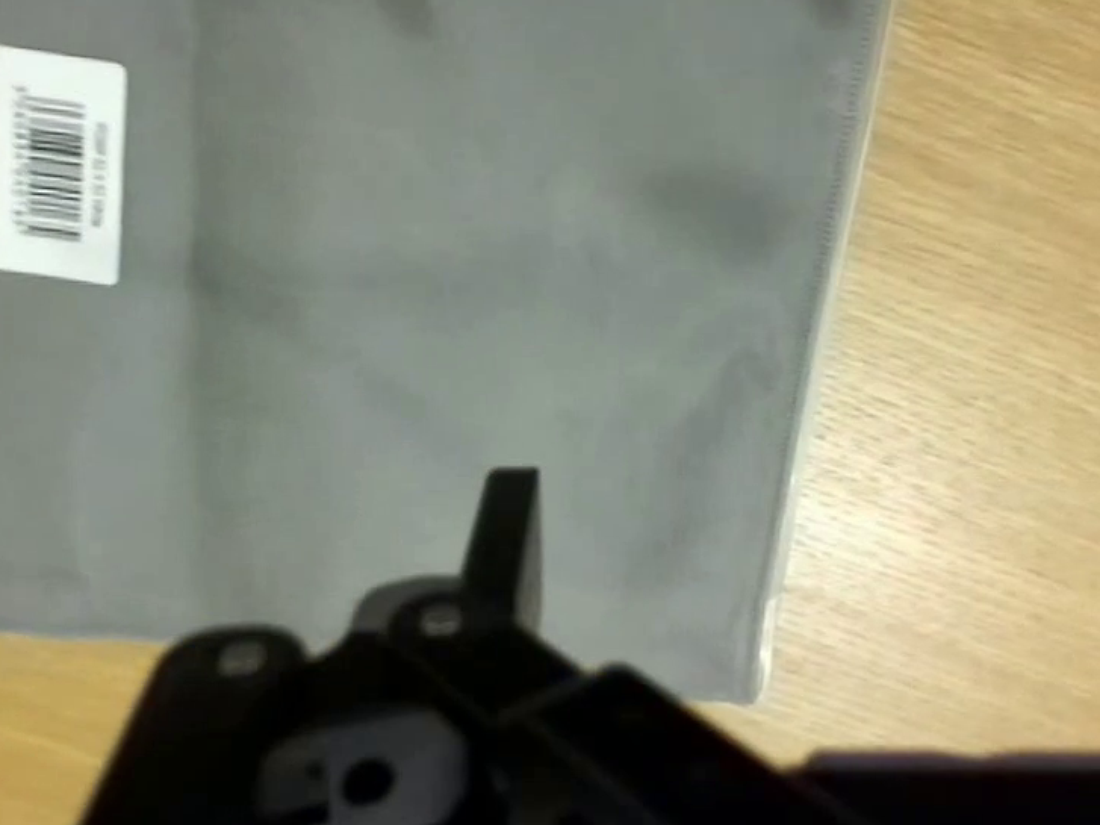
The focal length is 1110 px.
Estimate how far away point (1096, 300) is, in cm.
30.5
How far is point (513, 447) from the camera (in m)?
0.307
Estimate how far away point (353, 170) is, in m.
0.281
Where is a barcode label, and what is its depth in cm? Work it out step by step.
Pixel: (56, 96)
Endpoints: (57, 55), (57, 277)
Span in pixels = 277 - 55 = 222 px
Real span ~ 5.6 cm
Depth = focal length * real span / span in pixels = 1110 * 5.6 / 222 = 28.0 cm
